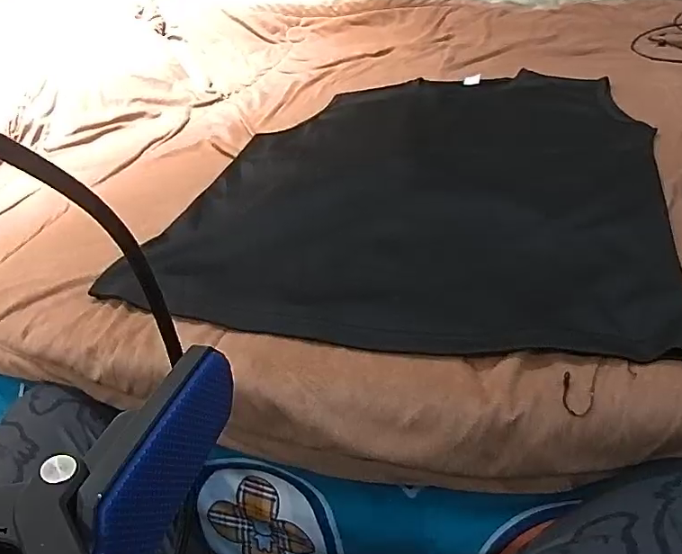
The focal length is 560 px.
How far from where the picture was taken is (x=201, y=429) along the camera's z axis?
0.101 metres

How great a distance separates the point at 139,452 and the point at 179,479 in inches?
0.51

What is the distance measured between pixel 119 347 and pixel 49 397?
0.063 m

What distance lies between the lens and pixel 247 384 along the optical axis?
0.254 m

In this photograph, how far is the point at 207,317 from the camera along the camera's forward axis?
0.284 meters

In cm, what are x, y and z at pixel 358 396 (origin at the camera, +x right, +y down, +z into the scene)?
(0.6, 5.1, 23.9)

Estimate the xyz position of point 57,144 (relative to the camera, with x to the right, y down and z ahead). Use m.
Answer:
(-0.315, -0.127, 0.546)

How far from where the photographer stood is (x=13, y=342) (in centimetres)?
31.0

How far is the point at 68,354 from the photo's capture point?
291 millimetres

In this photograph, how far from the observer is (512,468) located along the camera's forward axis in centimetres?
21.9

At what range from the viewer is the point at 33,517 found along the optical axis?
0.064 metres

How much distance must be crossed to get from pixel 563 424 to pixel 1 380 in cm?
35.2

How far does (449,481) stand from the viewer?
0.775 ft

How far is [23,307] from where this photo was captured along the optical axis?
32.9cm

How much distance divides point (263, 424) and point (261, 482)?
2.30 inches

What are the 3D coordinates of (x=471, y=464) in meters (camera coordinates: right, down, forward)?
(0.051, 0.080, 0.224)

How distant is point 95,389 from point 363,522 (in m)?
0.157

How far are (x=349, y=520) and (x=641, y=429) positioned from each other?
0.514 ft
